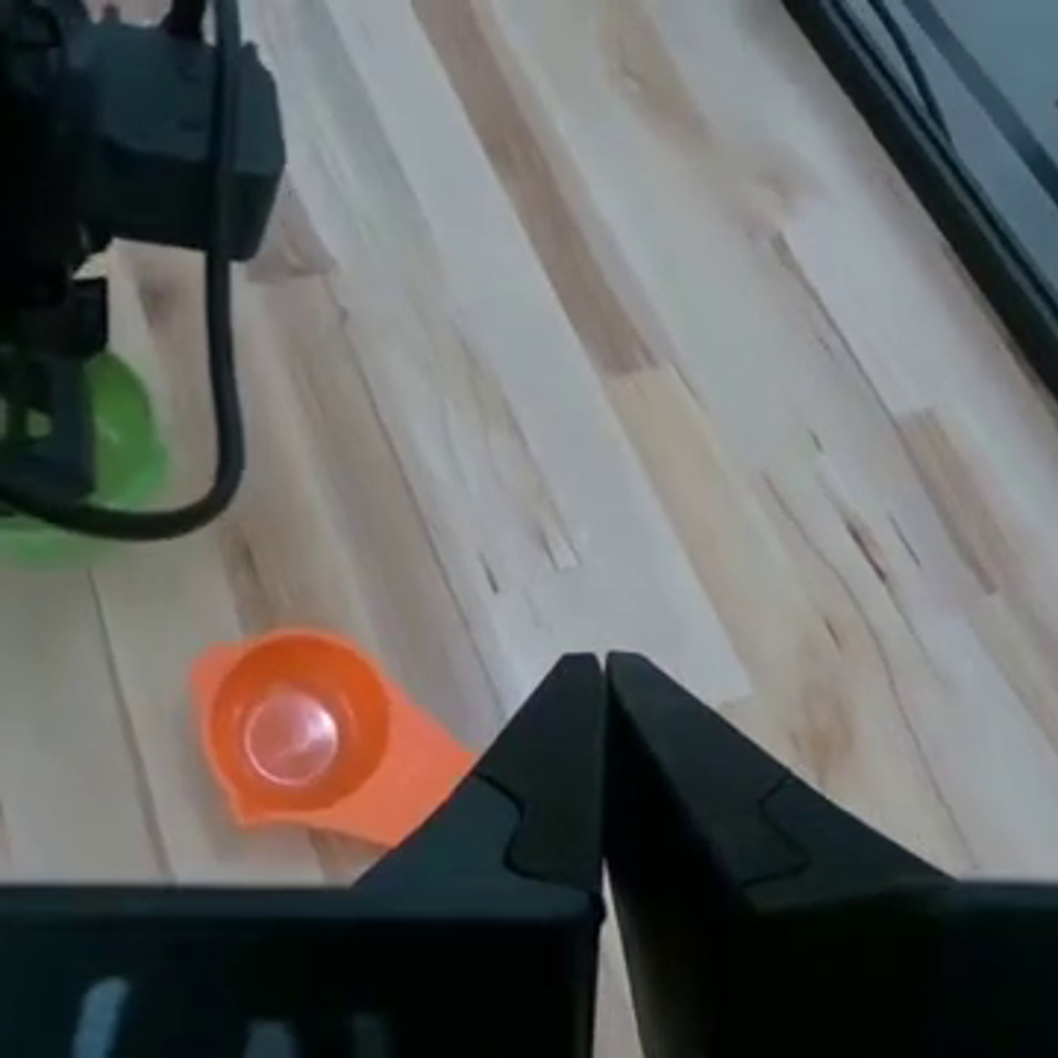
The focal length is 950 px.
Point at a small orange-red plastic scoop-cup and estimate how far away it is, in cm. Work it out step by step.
Location: (336, 759)
Opposite edges: (235, 817), (380, 671)
Size in the image = √((380 - 235)² + (817 - 671)²) = 206 px
Actual size ≈ 6.4 cm
Depth = focal length · actual size / size in the image = 950 · 6.4 / 206 = 29.5 cm
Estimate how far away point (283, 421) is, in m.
0.380
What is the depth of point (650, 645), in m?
0.370
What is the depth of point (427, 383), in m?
0.401
